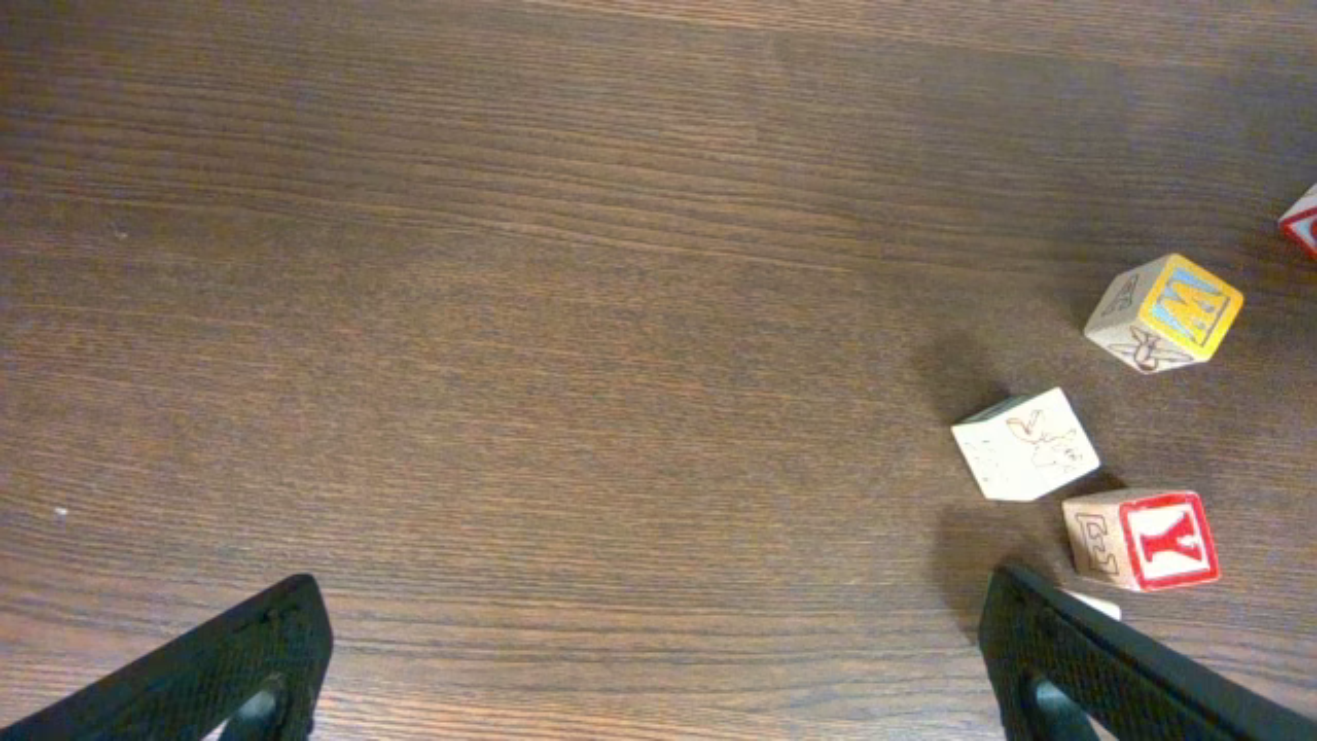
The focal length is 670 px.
Wider than 0.7 inches? I mean the yellow block at x=1190, y=305.
a) No
b) Yes
Answer:
b
Please report the distance between the lens and the yellow block at x=1190, y=305.
a) 5 inches
b) 9 inches
Answer:
b
